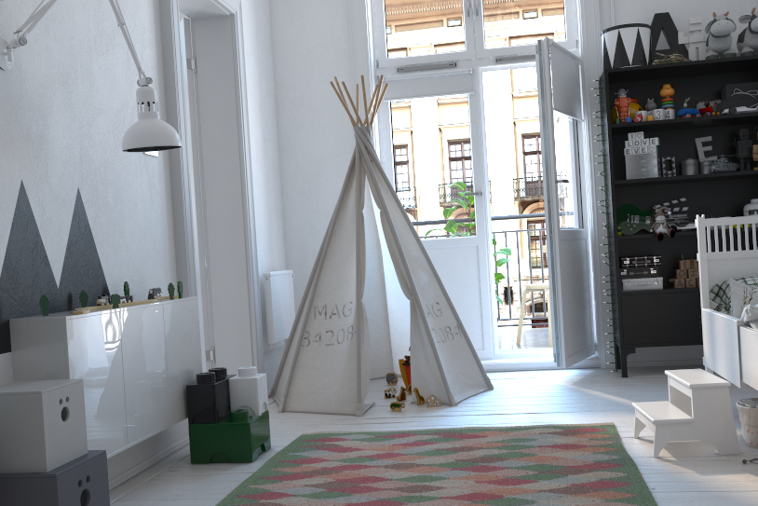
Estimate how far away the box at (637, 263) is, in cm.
464.8
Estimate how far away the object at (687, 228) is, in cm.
453.2
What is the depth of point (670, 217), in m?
4.665
